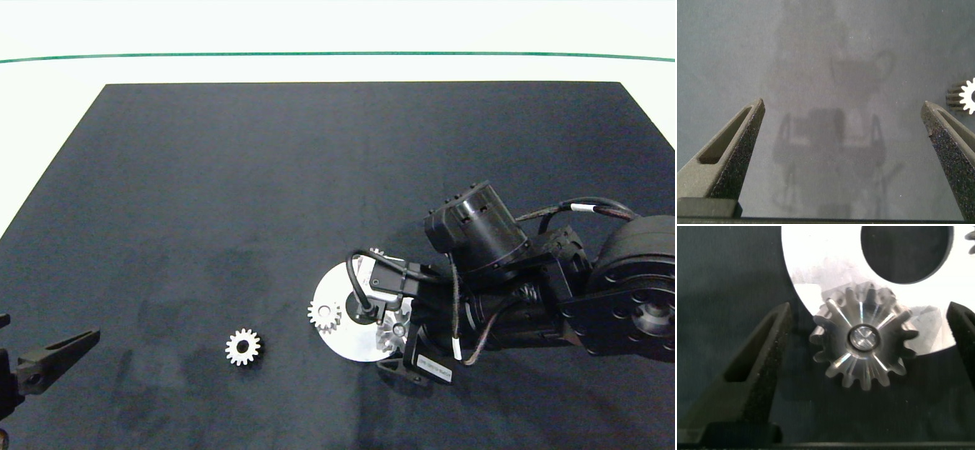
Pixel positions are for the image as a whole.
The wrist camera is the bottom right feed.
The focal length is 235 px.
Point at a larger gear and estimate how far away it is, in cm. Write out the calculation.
Pixel: (862, 343)
Opposite edges: (855, 380), (874, 287)
Apparent size = √((874 − 855)² + (380 − 287)²) = 95 px
Actual size ≈ 4.4 cm
Distance from the camera = focal length × actual size ÷ apparent size = 235 × 4.4 ÷ 95 = 10.9 cm
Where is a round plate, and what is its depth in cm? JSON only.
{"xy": [829, 256], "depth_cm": 12.7}
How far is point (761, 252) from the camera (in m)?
0.138
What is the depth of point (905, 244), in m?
0.131
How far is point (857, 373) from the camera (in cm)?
11.0
